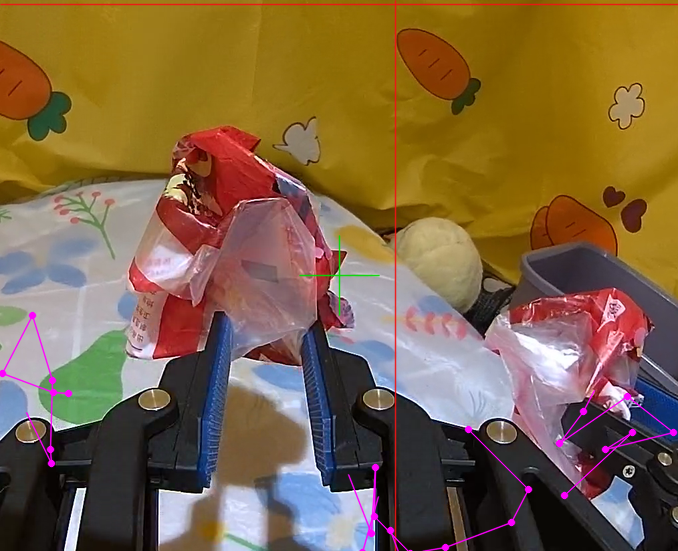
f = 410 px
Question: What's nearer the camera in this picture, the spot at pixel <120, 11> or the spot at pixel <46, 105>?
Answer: The spot at pixel <120, 11>.

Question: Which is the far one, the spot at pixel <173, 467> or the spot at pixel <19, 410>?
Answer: The spot at pixel <19, 410>.

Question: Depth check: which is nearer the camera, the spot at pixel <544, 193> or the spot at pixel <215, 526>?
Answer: The spot at pixel <215, 526>.

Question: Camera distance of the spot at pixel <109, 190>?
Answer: 15.4 inches.

